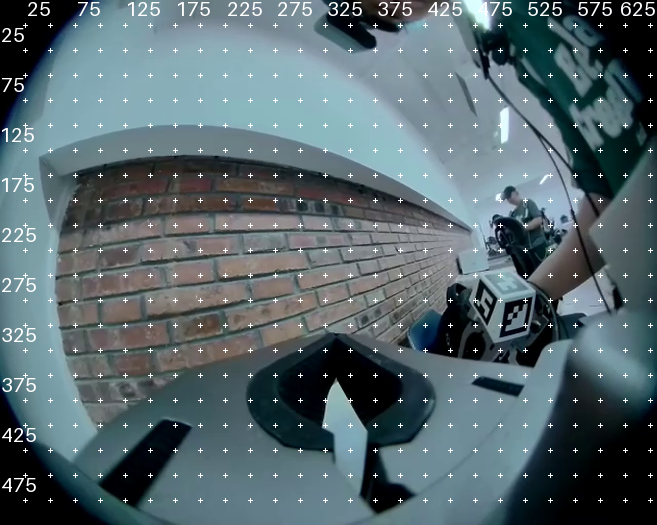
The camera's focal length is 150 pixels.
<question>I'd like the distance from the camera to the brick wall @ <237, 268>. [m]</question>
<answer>0.336 meters.</answer>
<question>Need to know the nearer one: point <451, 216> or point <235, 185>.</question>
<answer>Point <235, 185>.</answer>
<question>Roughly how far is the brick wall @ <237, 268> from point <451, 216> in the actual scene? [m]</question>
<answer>1.918 meters.</answer>
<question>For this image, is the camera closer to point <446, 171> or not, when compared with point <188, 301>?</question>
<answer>No.</answer>
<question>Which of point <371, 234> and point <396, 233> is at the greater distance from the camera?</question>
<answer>Point <396, 233>.</answer>
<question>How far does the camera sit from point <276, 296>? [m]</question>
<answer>0.375 meters.</answer>
